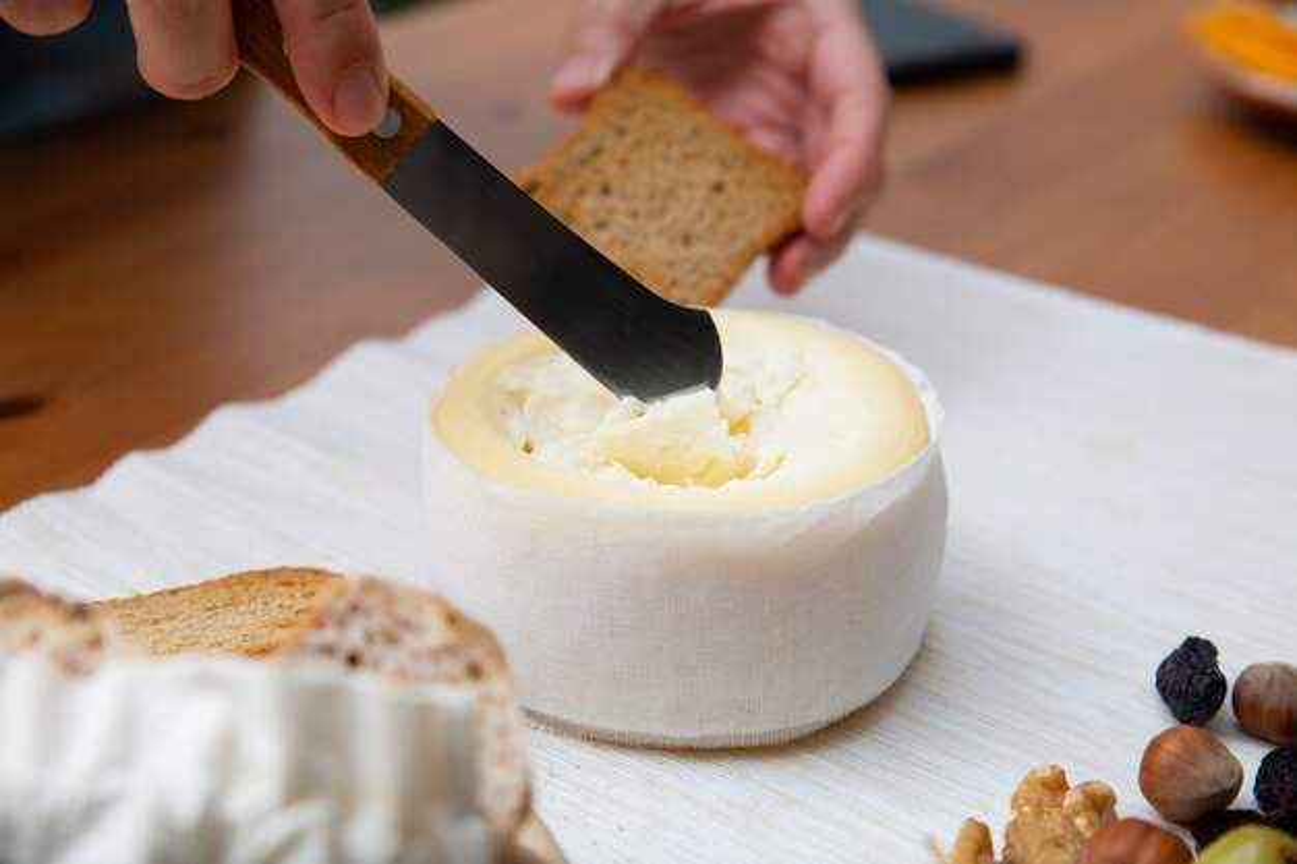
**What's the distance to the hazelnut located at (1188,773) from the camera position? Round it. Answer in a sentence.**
From the lens, the hazelnut located at (1188,773) is about 0.44 metres away.

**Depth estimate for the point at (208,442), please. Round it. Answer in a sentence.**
From the look of it, the point at (208,442) is 0.56 metres from the camera.

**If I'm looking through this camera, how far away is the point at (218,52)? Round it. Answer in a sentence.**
The camera is separated from the point at (218,52) by 0.46 metres.

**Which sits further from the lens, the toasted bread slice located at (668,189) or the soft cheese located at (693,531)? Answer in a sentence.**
Between the toasted bread slice located at (668,189) and the soft cheese located at (693,531), the one that lies farther from the camera is the toasted bread slice.

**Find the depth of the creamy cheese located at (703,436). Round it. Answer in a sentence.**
From where the picture was taken, the creamy cheese located at (703,436) is about 0.47 metres away.

